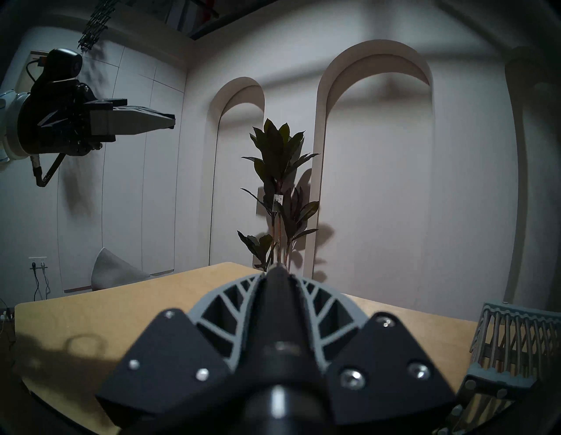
Input: The point at x=309, y=168 and the point at x=230, y=180: which is further from the camera?
Output: point at x=230, y=180
Input: What is the Euclidean distance between the point at x=201, y=82 and the point at x=67, y=262 in metres? Digits only.
Output: 2.33
Input: how far away is the point at x=67, y=262 from the camera in this shot
Give it in metres. Digits only.
Output: 1.61
Input: Tell me which of the point at x=398, y=147 and the point at x=201, y=82 is more distant from the lens.
Output: point at x=201, y=82
